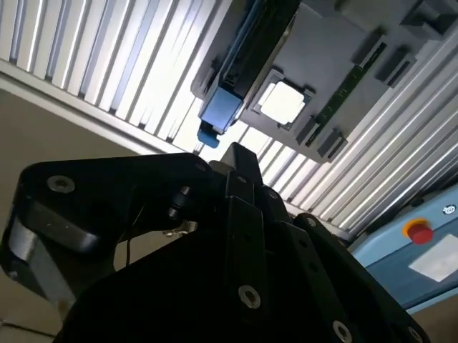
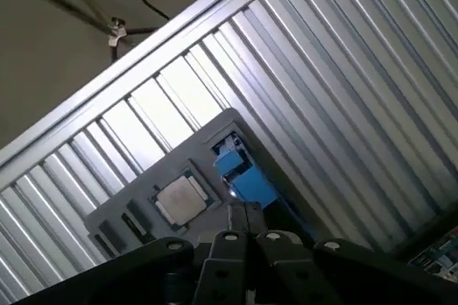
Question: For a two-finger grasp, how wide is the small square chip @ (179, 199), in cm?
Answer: 4.2 cm

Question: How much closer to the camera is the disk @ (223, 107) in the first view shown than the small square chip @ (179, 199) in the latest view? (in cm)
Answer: 16.3 cm

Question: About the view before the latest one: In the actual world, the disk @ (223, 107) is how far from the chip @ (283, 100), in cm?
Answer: 15.5 cm

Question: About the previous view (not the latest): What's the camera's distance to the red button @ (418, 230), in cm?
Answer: 38.6 cm

